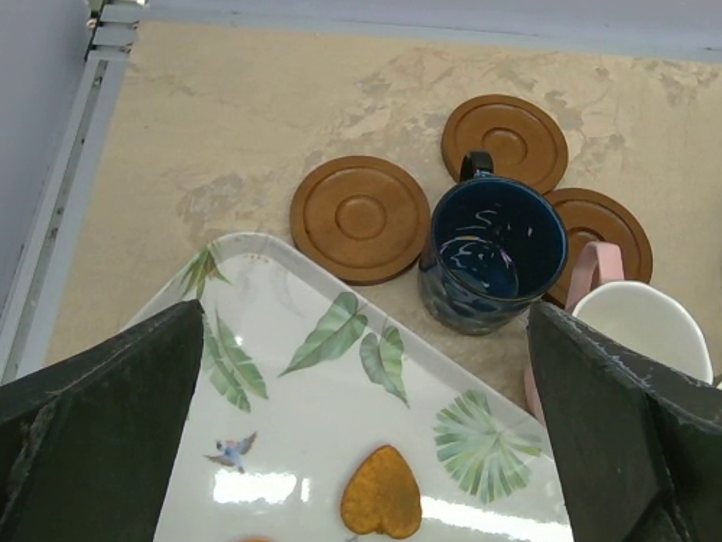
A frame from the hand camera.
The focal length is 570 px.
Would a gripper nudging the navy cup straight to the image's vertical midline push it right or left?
left
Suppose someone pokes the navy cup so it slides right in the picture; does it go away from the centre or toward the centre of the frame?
away from the centre
